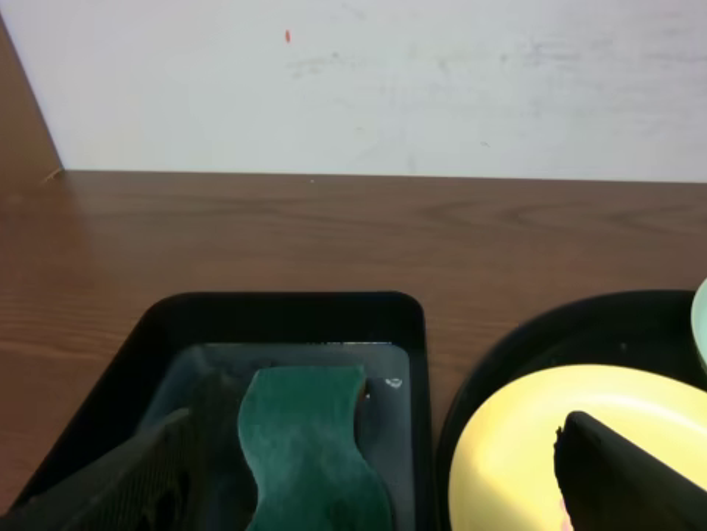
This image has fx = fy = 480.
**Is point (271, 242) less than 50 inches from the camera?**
Yes.

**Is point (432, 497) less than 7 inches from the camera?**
No.

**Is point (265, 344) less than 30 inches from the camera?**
Yes.

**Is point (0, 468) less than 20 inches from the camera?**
Yes.

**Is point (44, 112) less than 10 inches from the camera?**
No.

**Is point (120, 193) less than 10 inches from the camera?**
No.

